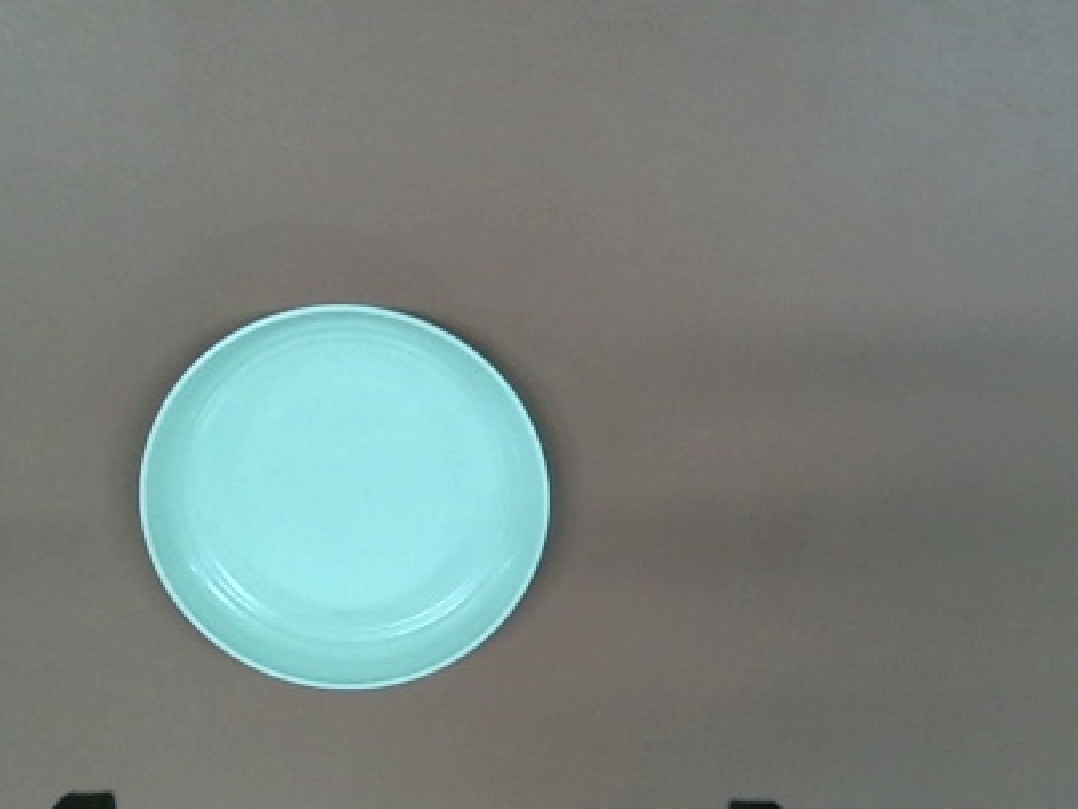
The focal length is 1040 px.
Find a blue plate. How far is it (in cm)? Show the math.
Location: (342, 484)
Endpoints: (140, 496), (548, 496)
Size in the image = 548 - 140 = 408 px
Actual size ~ 19.7 cm
Depth = focal length * actual size / size in the image = 1040 * 19.7 / 408 = 50.2 cm
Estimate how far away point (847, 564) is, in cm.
55.1
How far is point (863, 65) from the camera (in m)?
0.478
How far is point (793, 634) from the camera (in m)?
0.562
